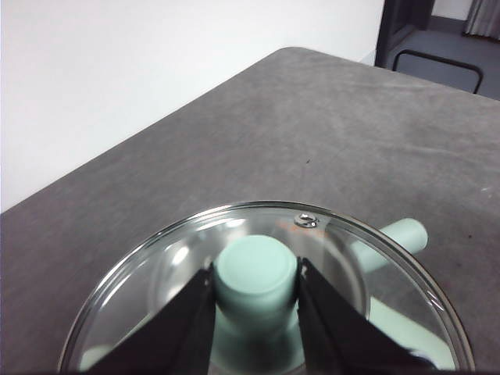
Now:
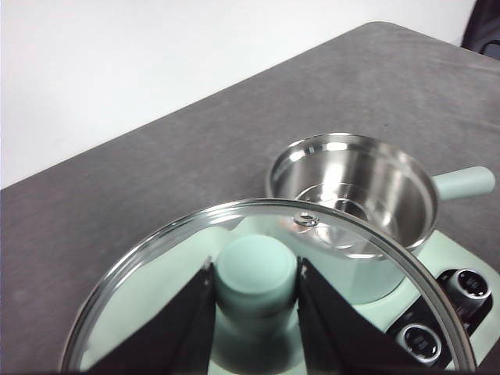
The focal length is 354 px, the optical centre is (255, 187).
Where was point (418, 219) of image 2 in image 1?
hidden
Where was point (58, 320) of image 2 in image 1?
out of view
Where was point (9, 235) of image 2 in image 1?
out of view
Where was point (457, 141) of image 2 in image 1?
[382, 170]
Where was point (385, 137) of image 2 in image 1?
[308, 177]
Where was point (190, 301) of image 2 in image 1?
on the gripper
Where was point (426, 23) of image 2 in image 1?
[338, 43]
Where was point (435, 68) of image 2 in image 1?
[350, 91]
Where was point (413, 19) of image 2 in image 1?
[325, 40]
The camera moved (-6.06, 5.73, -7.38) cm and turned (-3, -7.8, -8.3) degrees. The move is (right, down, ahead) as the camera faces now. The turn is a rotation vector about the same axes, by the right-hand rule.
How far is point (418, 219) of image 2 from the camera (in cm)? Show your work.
In image 1: hidden, so can't triangulate
Estimated depth ≈ 33.4 cm
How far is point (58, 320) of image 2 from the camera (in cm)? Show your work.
In image 1: out of view, so can't triangulate
Estimated depth ≈ 39.4 cm
